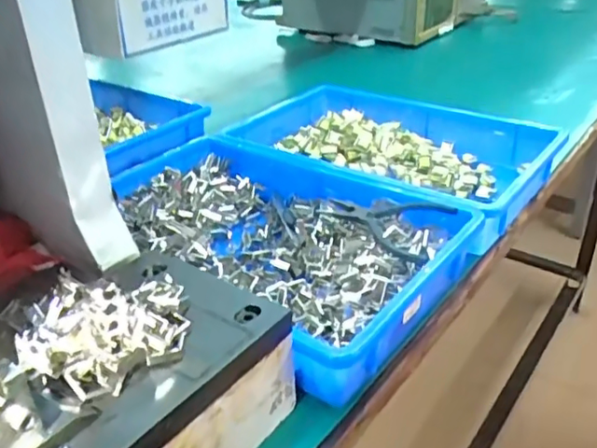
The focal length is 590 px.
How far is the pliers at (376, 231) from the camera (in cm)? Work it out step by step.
Edge pixels: (316, 212), (457, 210)
Physical span across the line of sight ≈ 13.5 cm
Apparent span = sqrt((457 - 316)^2 + (212 - 210)^2) = 141 px
Depth = focal length * physical span / apparent span = 590 * 13.5 / 141 = 56.5 cm
